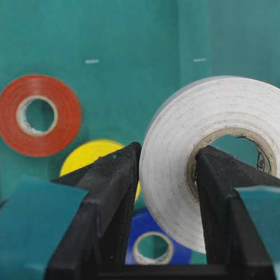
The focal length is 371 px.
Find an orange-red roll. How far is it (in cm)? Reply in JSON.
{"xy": [38, 114], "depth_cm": 35.8}
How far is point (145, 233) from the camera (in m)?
0.348
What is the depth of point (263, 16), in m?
0.371
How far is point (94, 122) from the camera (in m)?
0.364
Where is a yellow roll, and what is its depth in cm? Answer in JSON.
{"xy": [90, 154], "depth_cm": 34.7}
